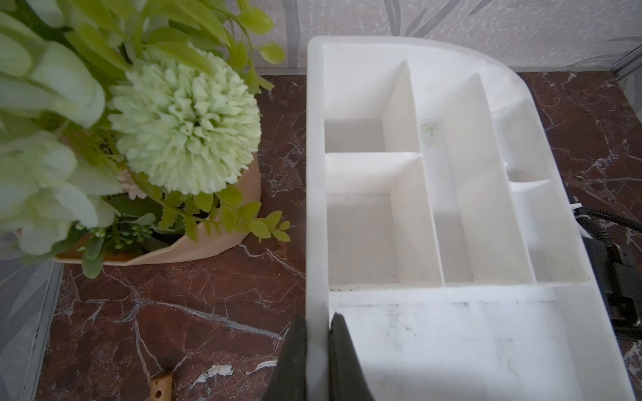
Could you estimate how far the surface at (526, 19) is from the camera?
445 mm
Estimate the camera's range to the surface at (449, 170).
174 mm
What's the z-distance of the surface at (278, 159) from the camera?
398 mm
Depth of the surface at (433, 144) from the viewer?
178 mm
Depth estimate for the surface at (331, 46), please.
131 mm
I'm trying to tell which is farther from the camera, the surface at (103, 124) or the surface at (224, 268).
the surface at (224, 268)
